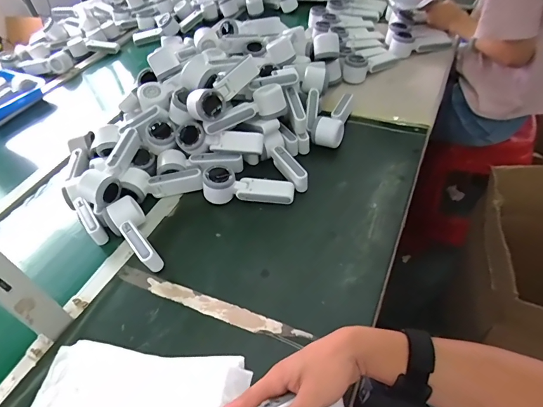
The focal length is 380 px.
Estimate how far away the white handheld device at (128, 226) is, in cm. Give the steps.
Opposite edges: (115, 201), (162, 268)
Physical span ≈ 14.0 cm
Span in the image = √((162 − 115)² + (268 − 201)²) = 82 px
Depth = focal length × physical span / span in the image = 380 × 14.0 / 82 = 64.9 cm
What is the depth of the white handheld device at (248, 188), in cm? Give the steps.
Opposite edges: (202, 185), (294, 185)
Physical span ≈ 16.6 cm
Span in the image = 294 − 202 = 92 px
Depth = focal length × physical span / span in the image = 380 × 16.6 / 92 = 68.6 cm
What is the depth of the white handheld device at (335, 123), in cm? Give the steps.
Opposite edges: (352, 94), (312, 142)
Physical span ≈ 13.2 cm
Span in the image = √((352 − 312)² + (142 − 94)²) = 62 px
Depth = focal length × physical span / span in the image = 380 × 13.2 / 62 = 80.9 cm
